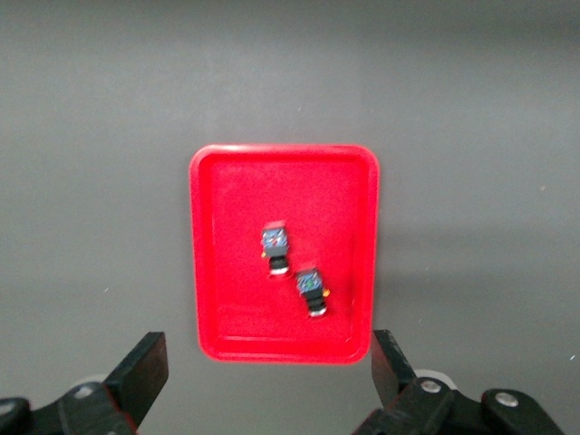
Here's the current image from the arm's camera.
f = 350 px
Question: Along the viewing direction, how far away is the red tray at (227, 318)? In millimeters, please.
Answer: 563 mm, roughly.

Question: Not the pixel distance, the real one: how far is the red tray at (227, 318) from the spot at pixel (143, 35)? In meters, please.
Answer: I'd say 0.436 m.

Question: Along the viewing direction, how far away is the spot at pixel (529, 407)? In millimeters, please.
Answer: 94 mm, roughly.

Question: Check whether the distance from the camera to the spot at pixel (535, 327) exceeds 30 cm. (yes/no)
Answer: yes

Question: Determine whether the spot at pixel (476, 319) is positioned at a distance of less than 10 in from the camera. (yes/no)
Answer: no

